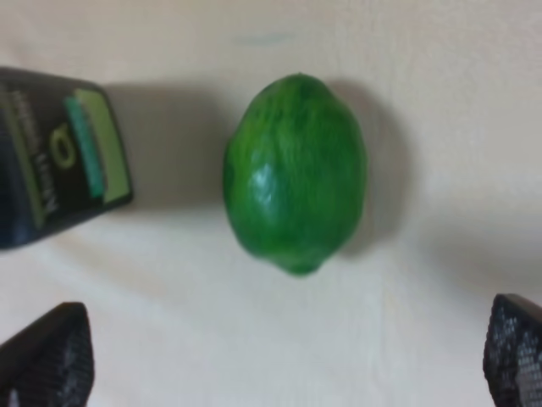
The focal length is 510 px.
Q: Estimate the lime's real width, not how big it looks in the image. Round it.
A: 0.06 metres
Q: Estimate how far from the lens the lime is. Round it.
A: 0.20 metres
